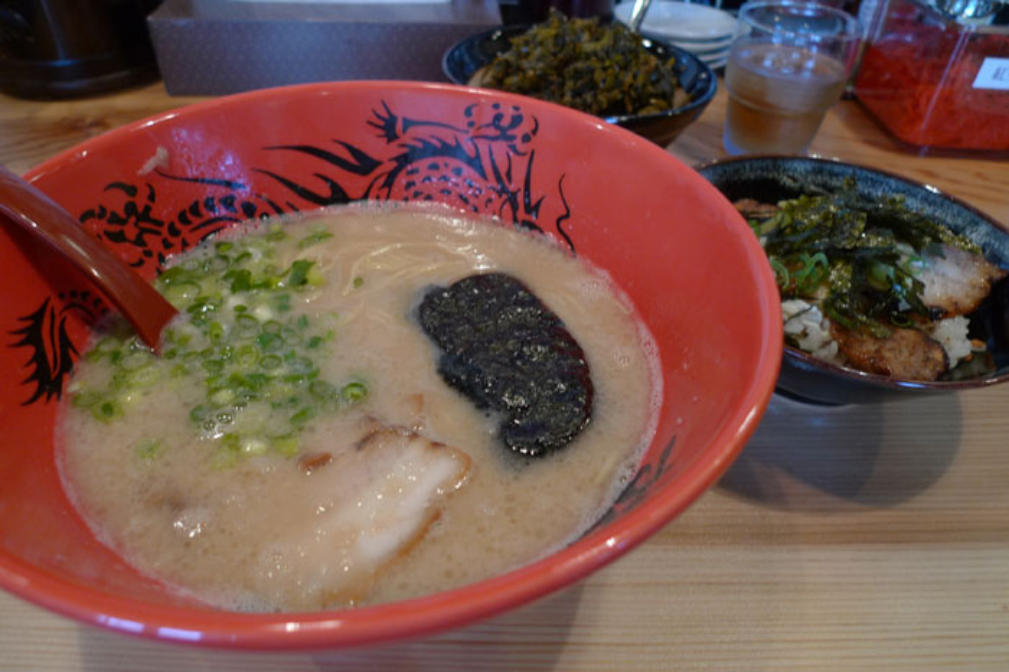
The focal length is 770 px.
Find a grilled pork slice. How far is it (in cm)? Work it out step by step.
Pixel: (361, 515)
Endpoints: (277, 593), (437, 441)
Apparent span = √((437 - 277)² + (593 - 441)²) = 221 px
Actual span ≈ 5.5 cm
Depth = focal length · actual span / apparent span = 770 · 5.5 / 221 = 19.2 cm
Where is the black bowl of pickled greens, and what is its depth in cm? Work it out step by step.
Pixel: (590, 72)
Endpoints: (449, 49), (714, 95)
Apparent span = √((714 - 449)² + (95 - 49)²) = 269 px
Actual span ≈ 13.0 cm
Depth = focal length · actual span / apparent span = 770 · 13.0 / 269 = 37.2 cm
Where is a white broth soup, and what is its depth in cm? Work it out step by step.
Pixel: (343, 416)
Endpoints: (62, 454), (655, 372)
Apparent span = √((655 - 62)² + (454 - 372)²) = 599 px
Actual span ≈ 16.7 cm
Depth = focal length · actual span / apparent span = 770 · 16.7 / 599 = 21.5 cm
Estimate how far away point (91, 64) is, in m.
0.407
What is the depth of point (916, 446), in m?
0.250
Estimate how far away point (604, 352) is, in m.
0.239
